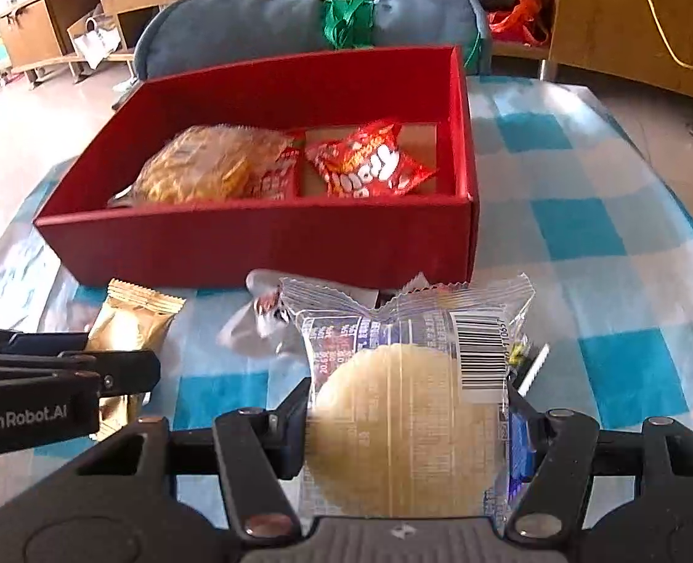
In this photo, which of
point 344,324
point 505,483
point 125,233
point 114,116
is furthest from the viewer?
point 114,116

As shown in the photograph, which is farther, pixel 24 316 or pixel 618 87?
pixel 618 87

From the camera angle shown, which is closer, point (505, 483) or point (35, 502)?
point (35, 502)

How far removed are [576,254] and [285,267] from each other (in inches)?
6.90

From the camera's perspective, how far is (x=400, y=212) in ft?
0.698

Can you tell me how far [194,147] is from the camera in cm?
30.6

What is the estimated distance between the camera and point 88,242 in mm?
263

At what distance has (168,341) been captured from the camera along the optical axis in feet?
0.874

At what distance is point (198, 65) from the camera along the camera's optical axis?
372 mm

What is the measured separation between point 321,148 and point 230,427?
28.2 cm

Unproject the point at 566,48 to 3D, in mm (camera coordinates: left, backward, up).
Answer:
(-389, -692, 430)

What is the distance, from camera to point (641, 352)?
0.212 metres

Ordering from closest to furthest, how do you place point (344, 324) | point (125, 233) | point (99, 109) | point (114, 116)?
point (344, 324)
point (125, 233)
point (114, 116)
point (99, 109)

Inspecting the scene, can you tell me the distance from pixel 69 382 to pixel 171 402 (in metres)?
0.131

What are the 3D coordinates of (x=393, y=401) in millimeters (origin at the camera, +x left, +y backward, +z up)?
(-11, -110, -30)

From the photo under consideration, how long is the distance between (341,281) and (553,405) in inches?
5.23

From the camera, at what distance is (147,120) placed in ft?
1.209

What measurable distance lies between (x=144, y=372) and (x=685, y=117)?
1133mm

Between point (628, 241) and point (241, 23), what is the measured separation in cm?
39.1

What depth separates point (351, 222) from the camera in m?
0.222

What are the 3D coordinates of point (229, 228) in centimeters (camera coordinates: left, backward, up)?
(6.2, -23.8, 2.8)

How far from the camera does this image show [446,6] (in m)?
0.402

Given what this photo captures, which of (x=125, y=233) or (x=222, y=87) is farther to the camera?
(x=222, y=87)
